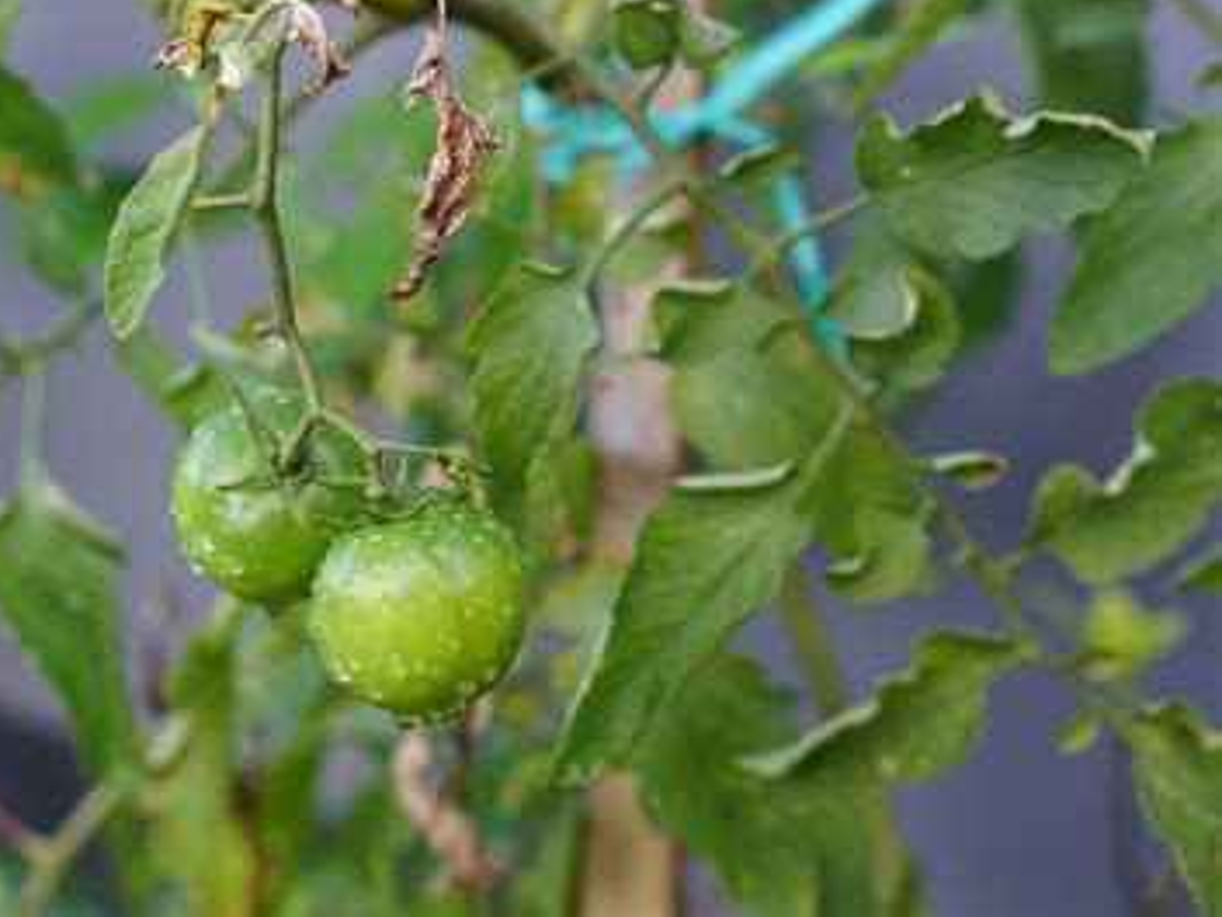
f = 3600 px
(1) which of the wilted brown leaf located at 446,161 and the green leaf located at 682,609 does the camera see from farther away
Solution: Looks like the green leaf.
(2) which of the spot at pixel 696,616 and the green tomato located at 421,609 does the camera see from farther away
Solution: Looks like the spot at pixel 696,616.
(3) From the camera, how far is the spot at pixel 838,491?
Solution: 75 cm from the camera.
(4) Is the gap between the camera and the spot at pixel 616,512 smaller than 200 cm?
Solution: Yes.
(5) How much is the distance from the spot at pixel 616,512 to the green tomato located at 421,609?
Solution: The distance is about 33 cm.
